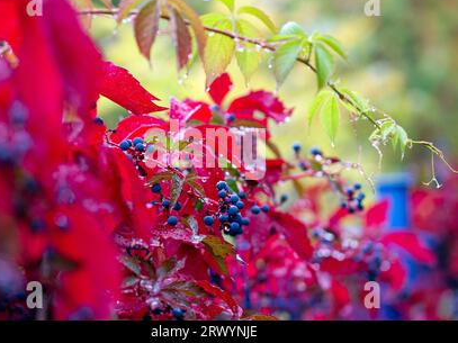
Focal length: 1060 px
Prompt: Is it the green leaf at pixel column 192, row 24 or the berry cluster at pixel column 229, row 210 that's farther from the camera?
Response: The berry cluster

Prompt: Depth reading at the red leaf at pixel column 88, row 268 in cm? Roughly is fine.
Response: 68 centimetres

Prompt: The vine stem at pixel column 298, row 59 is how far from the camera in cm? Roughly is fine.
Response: 102 centimetres

